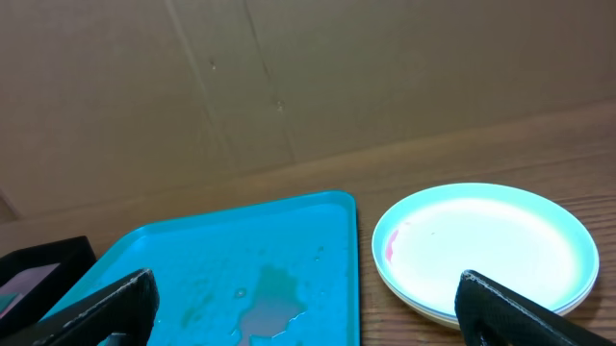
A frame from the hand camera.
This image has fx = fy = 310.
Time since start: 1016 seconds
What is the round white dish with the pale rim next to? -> The round white dish is next to a blue tray.
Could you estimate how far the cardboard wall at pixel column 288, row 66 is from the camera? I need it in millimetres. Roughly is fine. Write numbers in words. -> Five hundred seventy-five millimetres.
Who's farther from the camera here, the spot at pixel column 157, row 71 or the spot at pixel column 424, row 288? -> The spot at pixel column 157, row 71.
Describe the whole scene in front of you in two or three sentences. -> A blue tray with a wet-looking patch and a round white dish with a pale blue-green rim sit on a brown wooden surface. Part of a black object is visible at the left edge, and a plain brown panel rises behind everything. Two dark gripper fingers reach in from the lower left and lower right.
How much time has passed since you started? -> 1016 seconds have passed since the start.
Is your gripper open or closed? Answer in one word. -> Open
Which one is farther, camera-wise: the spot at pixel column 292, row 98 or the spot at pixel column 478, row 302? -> The spot at pixel column 292, row 98.
